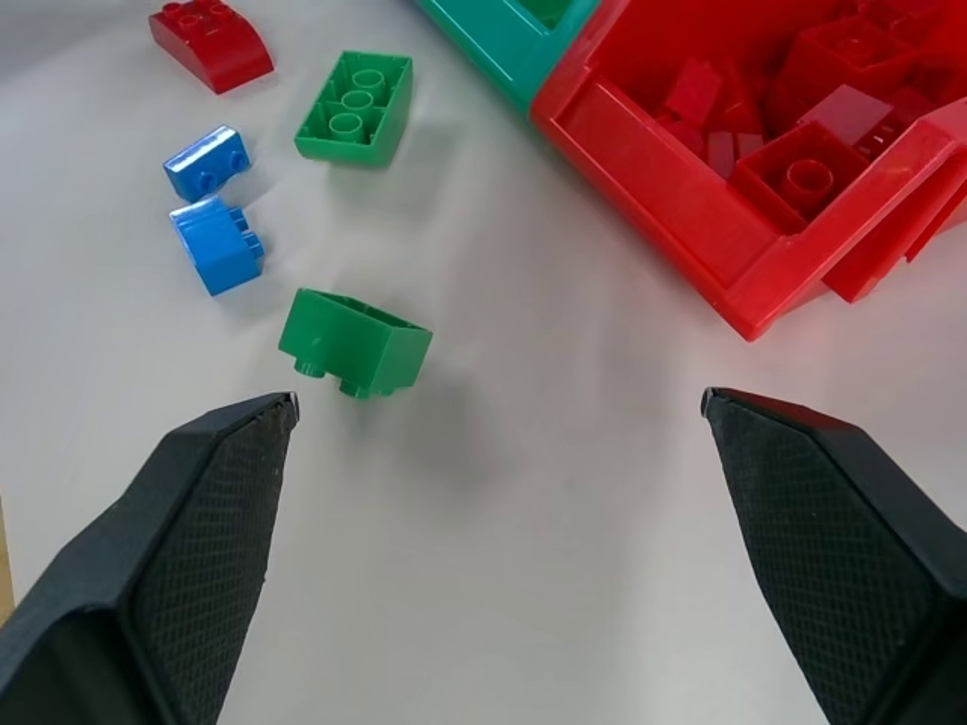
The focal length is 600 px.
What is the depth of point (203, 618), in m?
0.067
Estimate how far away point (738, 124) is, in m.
0.210
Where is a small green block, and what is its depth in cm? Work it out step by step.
Pixel: (357, 342)
Edges: (286, 321), (418, 374)
Size in pixels = √((418 - 286)² + (374 - 321)²) = 142 px
Real size ≈ 4.2 cm
Distance from the camera = focal length · real size / size in pixels = 600 · 4.2 / 142 = 17.7 cm
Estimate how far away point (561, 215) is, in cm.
23.2
